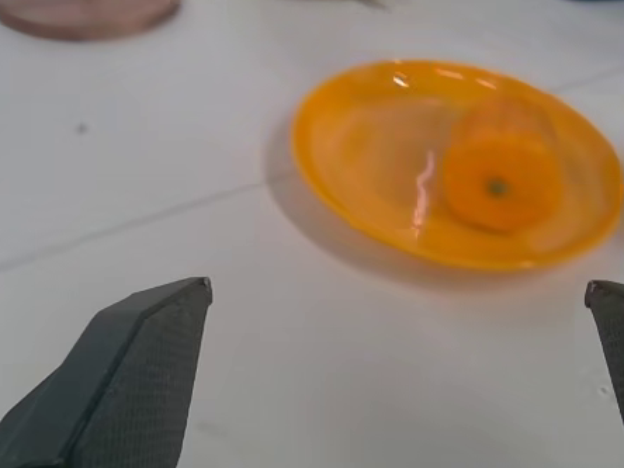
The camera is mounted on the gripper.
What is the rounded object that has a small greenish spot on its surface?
It is an orange-coloured citrus fruit, such as a mandarin.
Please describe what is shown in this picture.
The picture shows a slightly blurry view of an orange fruit on a glossy yellow-orange plate upon a white surface, with dark gripper fingers at the lower left and right edges and part of a pinkish round object at the upper left.
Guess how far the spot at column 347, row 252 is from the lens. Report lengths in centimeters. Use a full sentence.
From where the picture was taken, the spot at column 347, row 252 is about 27.8 cm away.
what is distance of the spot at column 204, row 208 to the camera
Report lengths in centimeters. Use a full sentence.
Along the camera's viewing axis, the spot at column 204, row 208 is 29.7 cm out.
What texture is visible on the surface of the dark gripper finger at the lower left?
The gripper finger has a texture of fine, closely spaced lines.
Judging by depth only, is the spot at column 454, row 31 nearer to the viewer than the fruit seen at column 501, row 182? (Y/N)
N.
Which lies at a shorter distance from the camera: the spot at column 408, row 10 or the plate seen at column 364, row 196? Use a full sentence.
In the depth comparison of the spot at column 408, row 10 and the plate seen at column 364, row 196, the closer one is the plate seen at column 364, row 196.
